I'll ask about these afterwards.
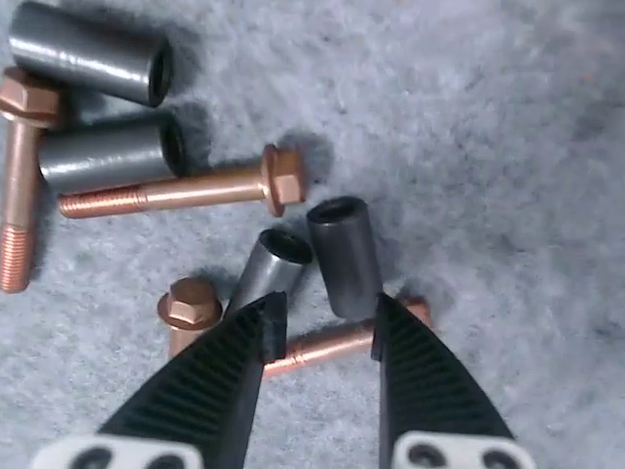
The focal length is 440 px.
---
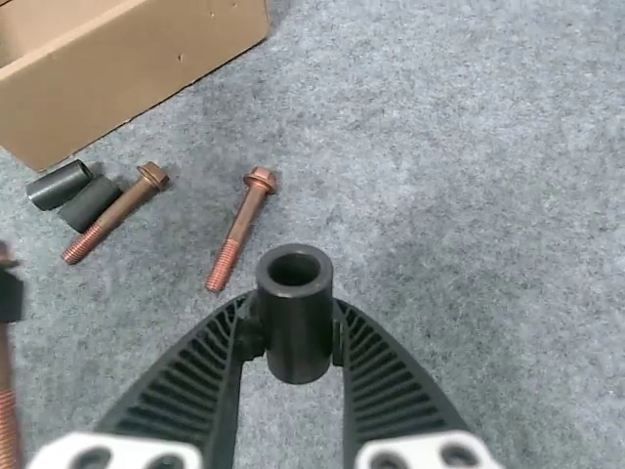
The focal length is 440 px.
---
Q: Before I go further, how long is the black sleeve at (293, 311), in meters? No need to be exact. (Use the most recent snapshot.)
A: Maybe 0.04 meters.
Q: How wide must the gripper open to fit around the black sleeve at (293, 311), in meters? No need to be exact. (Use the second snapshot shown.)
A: I'd estimate 0.02 meters.
